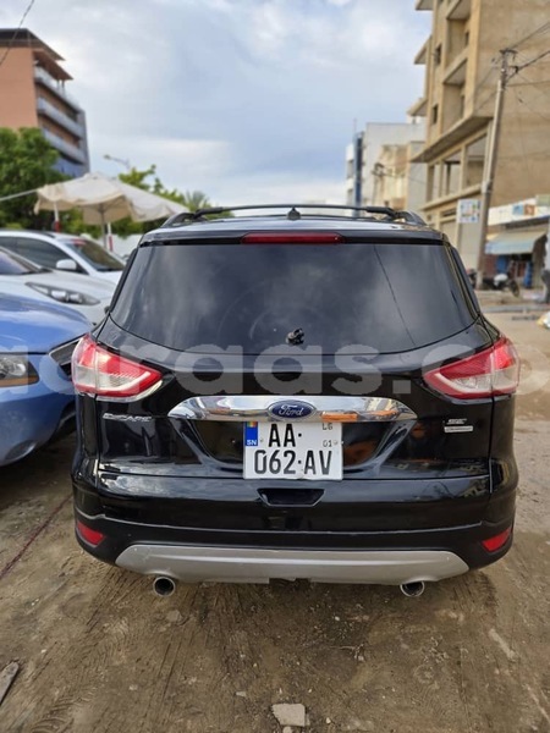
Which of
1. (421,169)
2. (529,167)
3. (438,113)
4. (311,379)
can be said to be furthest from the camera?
(421,169)

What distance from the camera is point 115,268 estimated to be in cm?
892

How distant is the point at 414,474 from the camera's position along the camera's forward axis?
1821 mm

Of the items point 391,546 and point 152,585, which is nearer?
point 391,546

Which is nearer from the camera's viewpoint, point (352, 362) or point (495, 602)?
point (352, 362)

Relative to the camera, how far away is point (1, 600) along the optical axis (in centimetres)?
244

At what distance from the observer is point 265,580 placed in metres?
1.92

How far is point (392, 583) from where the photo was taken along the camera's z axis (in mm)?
1912

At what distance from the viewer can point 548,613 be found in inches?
92.8

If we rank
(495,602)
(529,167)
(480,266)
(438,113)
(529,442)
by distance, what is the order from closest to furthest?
(495,602) → (529,442) → (480,266) → (529,167) → (438,113)

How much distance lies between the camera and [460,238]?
29047 mm

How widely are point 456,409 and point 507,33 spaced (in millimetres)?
29590

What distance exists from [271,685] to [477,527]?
37.3 inches

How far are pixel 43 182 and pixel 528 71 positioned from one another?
25.7m

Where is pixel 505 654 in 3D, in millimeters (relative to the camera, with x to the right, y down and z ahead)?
(907, 1133, 2125)

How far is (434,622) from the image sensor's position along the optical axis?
2318 millimetres

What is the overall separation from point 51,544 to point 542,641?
2391 mm

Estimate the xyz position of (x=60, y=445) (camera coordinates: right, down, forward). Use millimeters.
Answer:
(-1706, 627, 4293)

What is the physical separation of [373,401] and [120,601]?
154cm

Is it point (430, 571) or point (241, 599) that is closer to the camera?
point (430, 571)

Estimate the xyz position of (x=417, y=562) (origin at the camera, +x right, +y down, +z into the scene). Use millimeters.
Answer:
(488, 673, 1851)

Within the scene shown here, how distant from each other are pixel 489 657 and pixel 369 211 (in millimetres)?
2266

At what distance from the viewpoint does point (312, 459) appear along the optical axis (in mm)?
1812
